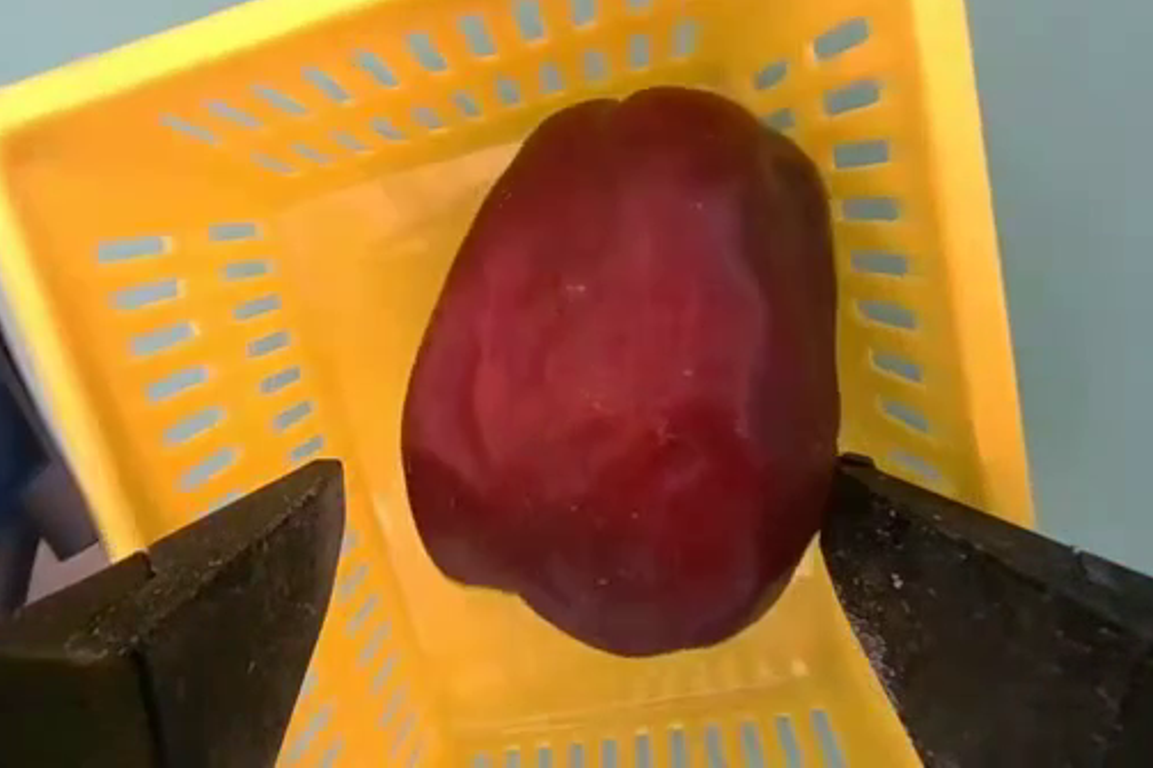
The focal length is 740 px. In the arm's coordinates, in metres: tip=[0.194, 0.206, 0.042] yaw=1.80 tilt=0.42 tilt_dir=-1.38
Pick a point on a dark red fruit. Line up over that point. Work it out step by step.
Dark red fruit: pixel (629, 367)
Where the gripper would land: (575, 485)
Gap right in the picture ≈ 0.010 m
Gap up in the picture ≈ 0.023 m
Picture right, in the arm's axes = (cos(yaw), sin(yaw)) = (cos(1.80), sin(1.80)) = (-0.227, 0.974)
Picture up, in the arm's axes = (-sin(yaw), cos(yaw)) = (-0.974, -0.227)
Move = gap right × picture right + gap up × picture up = 0.010 × (-0.227, 0.974) + 0.023 × (-0.974, -0.227) = (-0.025, 0.005) m
New position = tip + move = (0.194, 0.206) + (-0.025, 0.005) = (0.169, 0.211) m
Distance to move = √((-0.025)² + 0.005²) = 0.025 m
Lined up already (within 0.02 m)? 0.025 ≥ 0.02, so no
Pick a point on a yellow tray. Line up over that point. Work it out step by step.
Yellow tray: pixel (161, 287)
Where the gripper would land: (575, 485)
Gap right in the picture ≈ -0.076 m
Gap up in the picture ≈ 0.023 m
Picture right, in the arm's axes = (cos(yaw), sin(yaw)) = (cos(1.80), sin(1.80)) = (-0.227, 0.974)
Picture up, in the arm's axes = (-sin(yaw), cos(yaw)) = (-0.974, -0.227)
Move = gap right × picture right + gap up × picture up = -0.076 × (-0.227, 0.974) + 0.023 × (-0.974, -0.227) = (-0.005, -0.079) m
New position = tip + move = (0.194, 0.206) + (-0.005, -0.079) = (0.189, 0.127) m
Distance to move = √((-0.005)² + (-0.079)²) = 0.079 m
Lined up already (within 0.02 m)? 0.079 ≥ 0.02, so no
